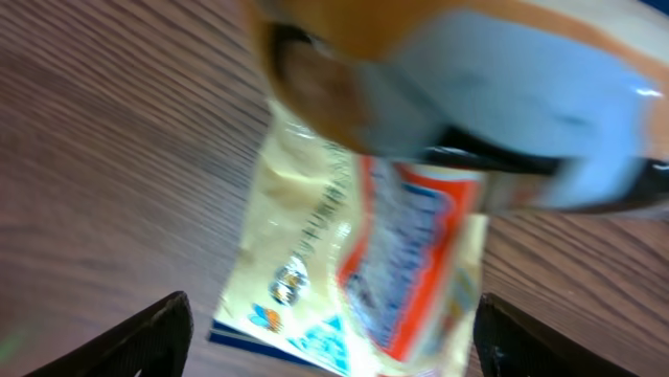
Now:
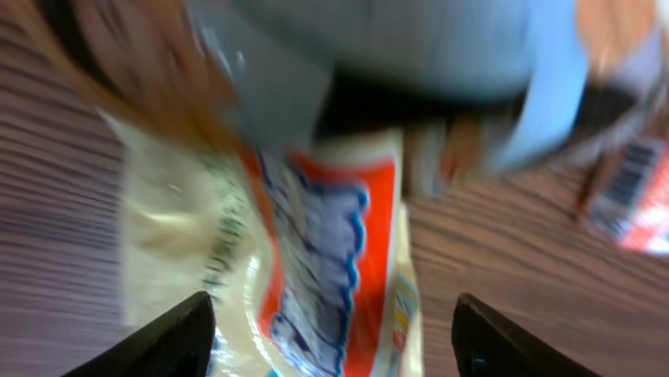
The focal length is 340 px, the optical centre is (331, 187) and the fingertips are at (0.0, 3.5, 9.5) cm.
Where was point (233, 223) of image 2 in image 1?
[336, 192]
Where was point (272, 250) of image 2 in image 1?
[362, 222]
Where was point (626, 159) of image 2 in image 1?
out of view
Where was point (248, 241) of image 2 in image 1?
[345, 209]
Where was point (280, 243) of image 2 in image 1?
[371, 219]
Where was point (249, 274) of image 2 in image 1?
[337, 236]
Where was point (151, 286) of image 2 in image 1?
[265, 223]
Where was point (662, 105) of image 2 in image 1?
out of view
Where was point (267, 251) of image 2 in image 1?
[357, 222]
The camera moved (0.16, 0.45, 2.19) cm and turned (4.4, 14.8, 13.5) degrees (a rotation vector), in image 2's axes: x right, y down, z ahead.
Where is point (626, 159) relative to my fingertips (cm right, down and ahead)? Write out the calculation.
Match in image 1: out of view, so can't triangulate
Estimated depth: about 14.1 cm
Right of the camera: about 12.4 cm
Down from the camera: about -1.2 cm
From the fingertips = (right, down, depth) - fingertips = (12.4, -1.2, 14.1) - (0.0, 3.5, 9.5) = (12.4, -4.7, 4.6) cm
Would closing now pinch that exact spot? no
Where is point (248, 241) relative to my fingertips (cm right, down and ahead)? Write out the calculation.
Match in image 1: (345, 209)
Lens distortion: small
With the camera's turn undone = (345, 209) rotated by (-4.4, -14.8, -13.5) degrees = (265, 243)
Shift in x = 265 - 248 = 17 px
Pixels from centre = 265 - 331 = -66 px
Depth = (focal length * move right - pixels from centre * move ahead) / shift = (340 * 0.16 - (-66) * 2.19) / 17 = (54.4 - (-144.54)) / 17 = 198.94 / 17 = 11.7 cm
Right of the camera = (x - centre x) * depth / focal length = (248 - 331) * 11.7 / 340 = -2.9 cm
Down from the camera = (y - centre y) * depth / focal length = (241 - 187) * 11.7 / 340 = 1.9 cm
From the fingertips = (right, down, depth) - fingertips = (-2.9, 1.9, 11.7) - (0.0, 3.5, 9.5) = (-2.9, -1.6, 2.2) cm
Would closing now pinch that exact spot? no
